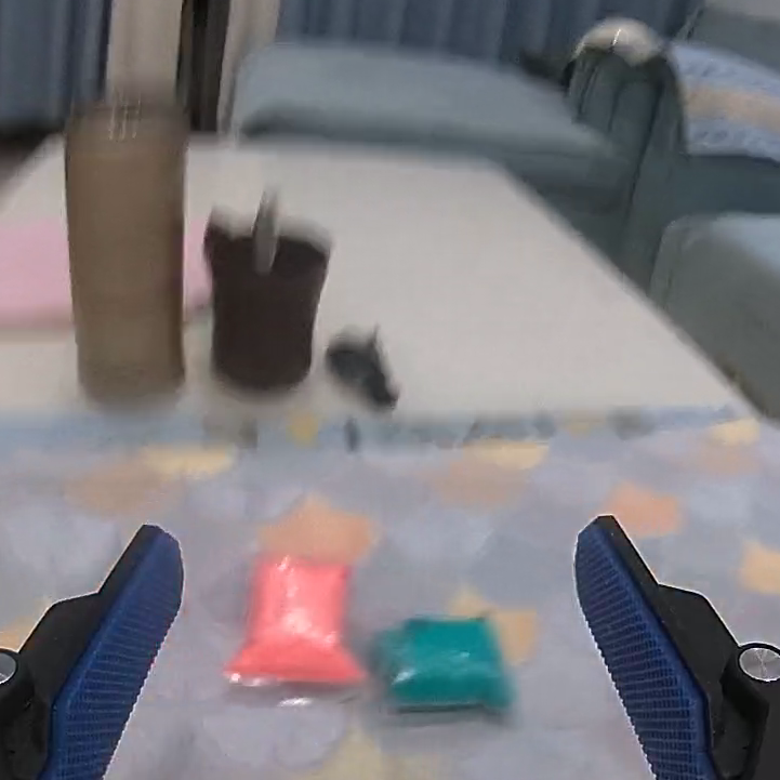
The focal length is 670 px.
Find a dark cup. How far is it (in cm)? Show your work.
Position in the image: (268, 313)
Edges: (212, 296), (320, 296)
Size in pixels = 320 - 212 = 108 px
Physical size: about 6.7 cm
Distance = focal length * physical size / size in pixels = 670 * 6.7 / 108 = 41.6 cm
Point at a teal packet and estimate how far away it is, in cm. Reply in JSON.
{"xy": [447, 664], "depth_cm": 24.5}
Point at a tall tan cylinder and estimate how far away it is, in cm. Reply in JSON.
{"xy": [124, 253], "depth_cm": 34.3}
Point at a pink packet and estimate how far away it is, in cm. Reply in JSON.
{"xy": [292, 623], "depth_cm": 25.6}
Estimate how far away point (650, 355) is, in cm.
55.8
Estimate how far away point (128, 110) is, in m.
0.312
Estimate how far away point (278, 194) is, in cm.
77.1
